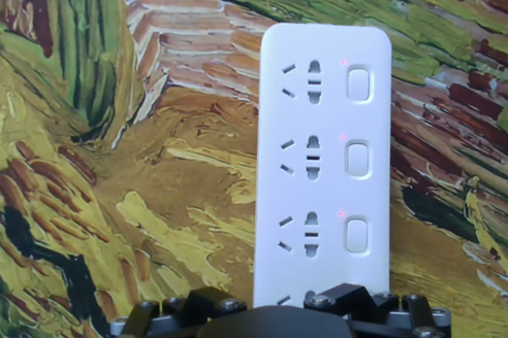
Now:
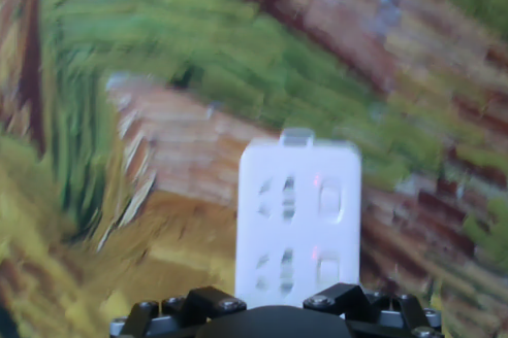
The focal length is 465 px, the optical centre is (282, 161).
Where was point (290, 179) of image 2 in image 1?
[316, 61]
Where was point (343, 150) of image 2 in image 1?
[373, 30]
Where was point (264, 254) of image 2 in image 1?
[289, 139]
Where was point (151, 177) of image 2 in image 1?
[164, 73]
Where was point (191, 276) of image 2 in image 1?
[211, 174]
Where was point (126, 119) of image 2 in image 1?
[136, 13]
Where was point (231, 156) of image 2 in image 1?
[248, 50]
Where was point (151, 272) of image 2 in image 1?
[169, 170]
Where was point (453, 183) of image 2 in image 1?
[486, 76]
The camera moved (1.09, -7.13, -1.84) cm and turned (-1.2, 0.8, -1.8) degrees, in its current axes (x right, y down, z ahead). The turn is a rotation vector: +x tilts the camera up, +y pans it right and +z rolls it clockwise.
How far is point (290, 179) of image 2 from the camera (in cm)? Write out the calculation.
In image 1: (316, 61)
Lens distortion: small
With the camera's turn undone = (316, 61) rotated by (1.2, -0.8, 1.8) degrees = (313, 52)
Parallax in y = 52 − 179 = -127 px
Pixels from centre = 52 − 161 = -109 px
Depth = (focal length × move down − pixels from centre × move ahead) ÷ parallax = (465 × (-7.13) − (-109) × (-1.84)) ÷ (-127) = (-3315.45 − 200.56) ÷ (-127) = -3516.01 ÷ (-127) = 27.7 cm
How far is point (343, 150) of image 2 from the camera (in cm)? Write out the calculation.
In image 1: (373, 30)
Lens distortion: small
With the camera's turn undone = (373, 30) rotated by (1.2, -0.8, 1.8) degrees = (371, 23)
Parallax in y = 23 − 150 = -127 px
Pixels from centre = 23 − 161 = -138 px
Depth = (focal length × move down − pixels from centre × move ahead) ÷ parallax = (465 × (-7.13) − (-138) × (-1.84)) ÷ (-127) = (-3315.45 − 253.92) ÷ (-127) = -3569.37 ÷ (-127) = 28.1 cm
